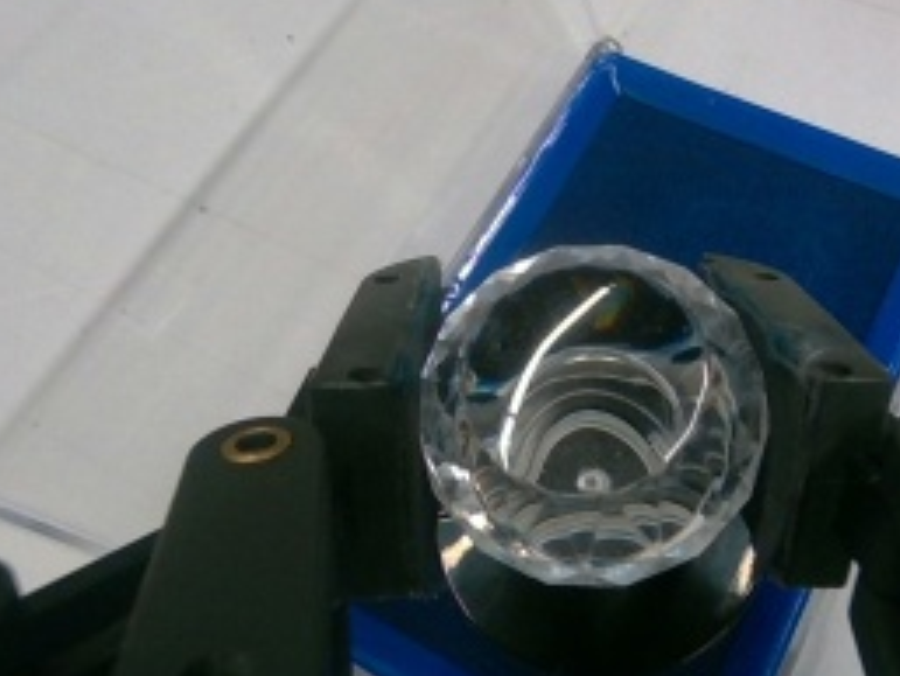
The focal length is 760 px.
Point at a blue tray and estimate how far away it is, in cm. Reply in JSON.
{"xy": [677, 173], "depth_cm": 15.5}
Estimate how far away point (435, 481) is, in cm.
8.5
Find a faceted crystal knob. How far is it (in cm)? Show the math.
Position in the image: (572, 506)
Endpoints: (421, 415), (765, 415)
Size in the image = 765 - 421 = 344 px
True size: about 3.9 cm
Depth = focal length * true size / size in the image = 760 * 3.9 / 344 = 8.6 cm
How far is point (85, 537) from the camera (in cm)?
15.2
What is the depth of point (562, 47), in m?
0.189
